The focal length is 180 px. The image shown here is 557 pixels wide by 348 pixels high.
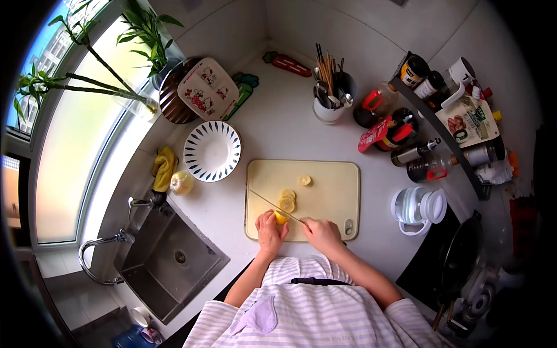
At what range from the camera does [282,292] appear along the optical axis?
0.998 ft

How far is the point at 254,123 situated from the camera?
2.113 feet

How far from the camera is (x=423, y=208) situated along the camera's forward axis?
1.317 ft

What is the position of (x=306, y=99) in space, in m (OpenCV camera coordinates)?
(0.123, -0.282, 0.656)

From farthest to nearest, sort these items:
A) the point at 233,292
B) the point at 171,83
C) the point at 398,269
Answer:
the point at 398,269, the point at 171,83, the point at 233,292

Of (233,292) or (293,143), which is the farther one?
(293,143)

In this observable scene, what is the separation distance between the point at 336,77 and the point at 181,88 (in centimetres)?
48.7

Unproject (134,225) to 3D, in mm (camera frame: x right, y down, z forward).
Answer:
(-628, 243, 590)

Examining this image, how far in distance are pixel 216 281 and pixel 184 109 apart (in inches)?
25.68

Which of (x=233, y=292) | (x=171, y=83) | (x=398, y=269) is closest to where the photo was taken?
(x=233, y=292)

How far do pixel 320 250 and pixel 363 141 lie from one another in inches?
15.72

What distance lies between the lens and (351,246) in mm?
570

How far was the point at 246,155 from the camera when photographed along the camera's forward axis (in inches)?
23.97

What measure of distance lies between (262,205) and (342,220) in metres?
0.28

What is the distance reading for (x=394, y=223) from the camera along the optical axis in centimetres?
53.0

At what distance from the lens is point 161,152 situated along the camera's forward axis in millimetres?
566

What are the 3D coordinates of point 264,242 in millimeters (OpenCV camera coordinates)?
(-32, 222, 527)

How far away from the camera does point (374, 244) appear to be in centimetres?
55.3

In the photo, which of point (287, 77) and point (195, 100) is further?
point (287, 77)

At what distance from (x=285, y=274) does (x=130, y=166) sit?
646mm

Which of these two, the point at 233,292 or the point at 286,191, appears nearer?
the point at 233,292

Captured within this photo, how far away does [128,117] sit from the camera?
499mm

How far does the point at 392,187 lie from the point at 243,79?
2.341 feet
